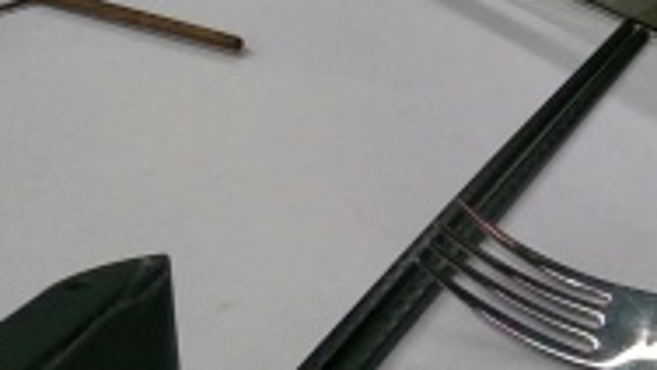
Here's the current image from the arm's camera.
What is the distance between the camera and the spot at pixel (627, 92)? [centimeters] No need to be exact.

21

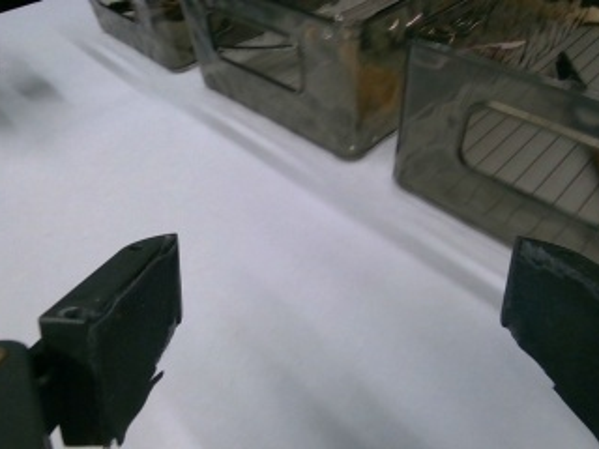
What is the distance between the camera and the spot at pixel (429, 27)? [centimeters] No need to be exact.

18

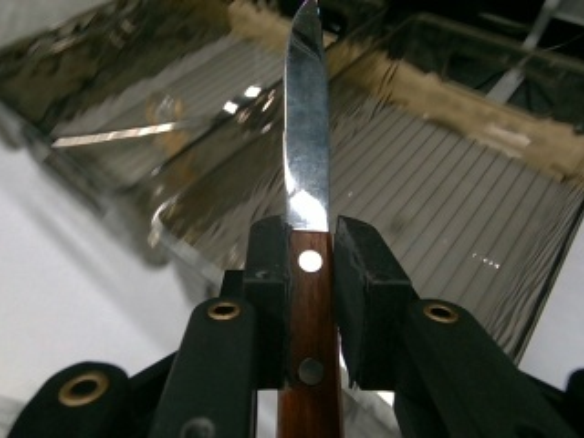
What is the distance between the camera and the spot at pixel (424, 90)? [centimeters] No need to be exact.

33

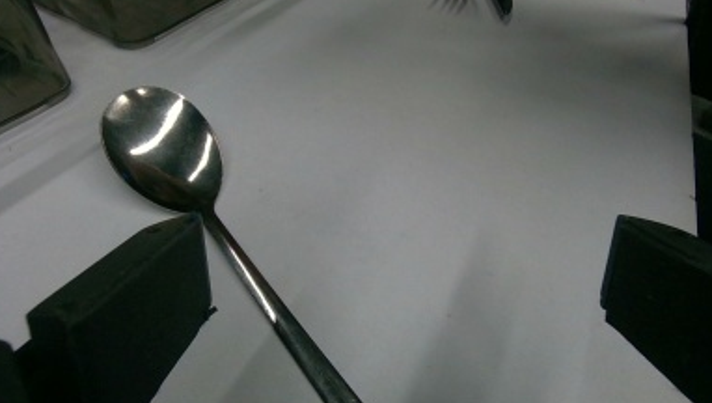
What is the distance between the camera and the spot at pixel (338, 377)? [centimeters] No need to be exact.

12

